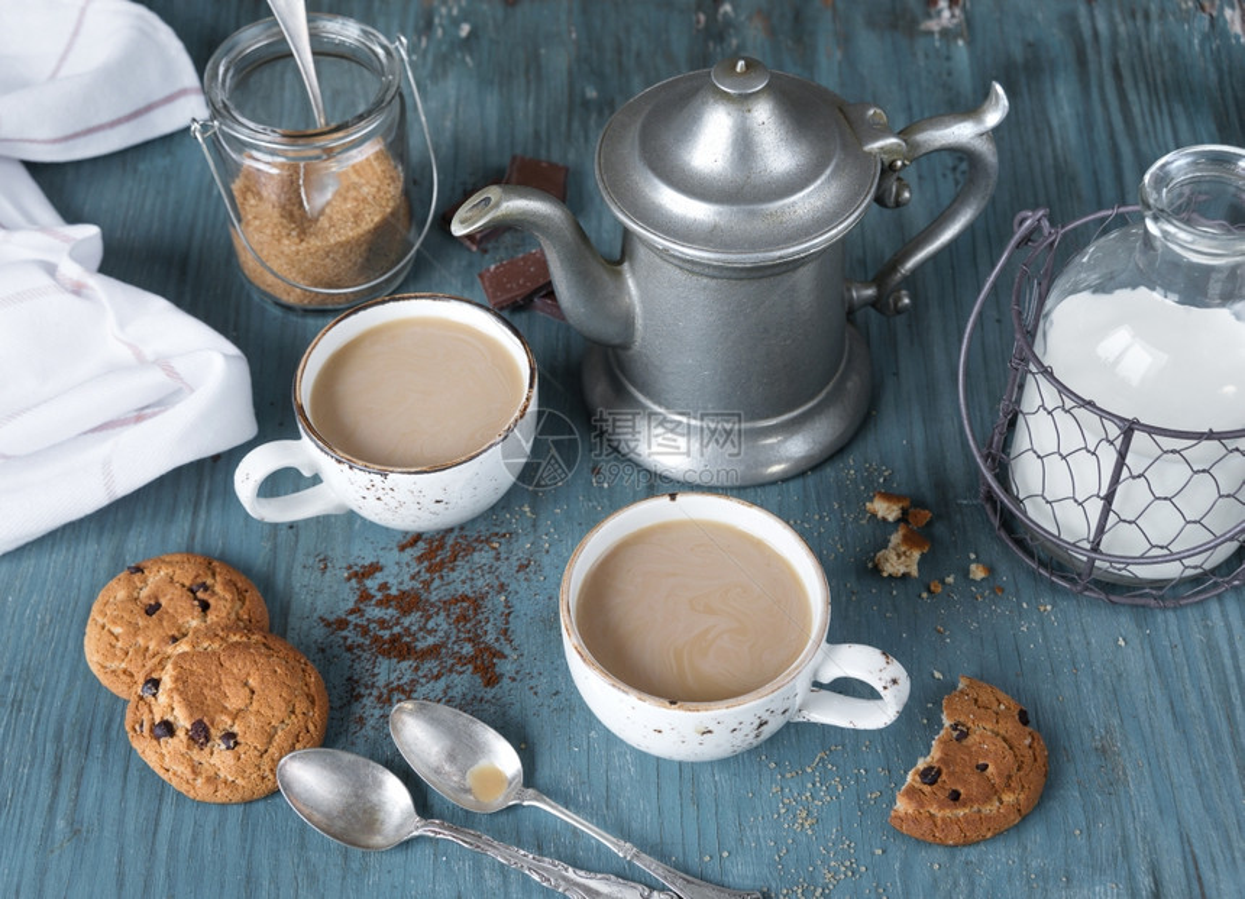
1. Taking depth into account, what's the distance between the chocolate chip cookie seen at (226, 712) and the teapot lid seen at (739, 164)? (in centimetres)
25.5 cm.
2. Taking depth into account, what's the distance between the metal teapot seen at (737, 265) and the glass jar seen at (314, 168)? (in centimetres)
19.7 cm.
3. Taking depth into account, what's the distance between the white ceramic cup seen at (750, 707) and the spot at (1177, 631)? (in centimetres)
18.1 cm.
